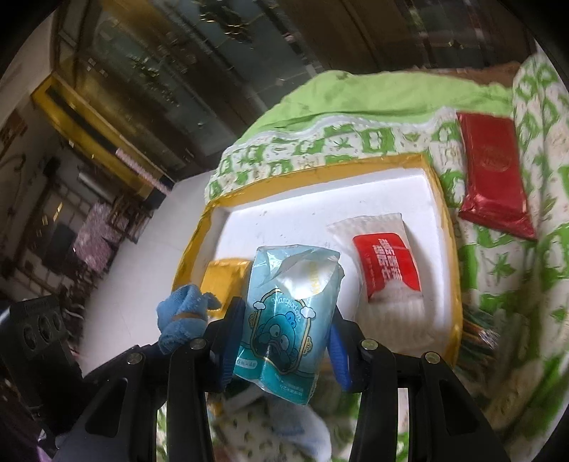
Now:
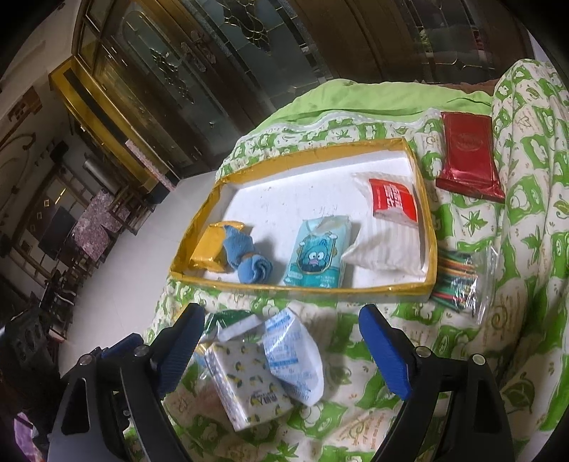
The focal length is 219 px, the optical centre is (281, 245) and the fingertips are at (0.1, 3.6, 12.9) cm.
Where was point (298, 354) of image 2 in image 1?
[304, 426]
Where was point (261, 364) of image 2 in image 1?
[270, 427]
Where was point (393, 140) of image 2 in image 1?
[410, 157]
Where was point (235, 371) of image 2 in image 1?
[245, 443]
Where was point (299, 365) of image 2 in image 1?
[306, 435]
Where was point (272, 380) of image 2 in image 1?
[282, 441]
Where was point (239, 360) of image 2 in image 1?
[248, 429]
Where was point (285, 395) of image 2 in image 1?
[295, 451]
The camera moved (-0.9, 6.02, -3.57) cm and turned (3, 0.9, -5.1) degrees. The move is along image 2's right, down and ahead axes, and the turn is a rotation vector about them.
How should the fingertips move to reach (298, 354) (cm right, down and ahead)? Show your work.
Same point in image 1: (304, 426)
Lens distortion: too large to triangulate
Depth ≈ 14.7 cm
Right of the camera ≈ 1.2 cm
Down from the camera ≈ 8.1 cm
Offset = (right, down, depth) - fingertips = (1.2, 8.1, 14.7) - (0.1, 3.6, 12.9) = (1.1, 4.5, 1.8) cm
Between the fingers? no
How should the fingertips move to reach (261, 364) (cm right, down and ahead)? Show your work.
Same point in image 1: (270, 427)
Lens distortion: too large to triangulate
Depth ≈ 16.4 cm
Right of the camera ≈ -1.6 cm
Down from the camera ≈ 10.0 cm
Offset = (right, down, depth) - fingertips = (-1.6, 10.0, 16.4) - (0.1, 3.6, 12.9) = (-1.7, 6.4, 3.5) cm
Between the fingers? no
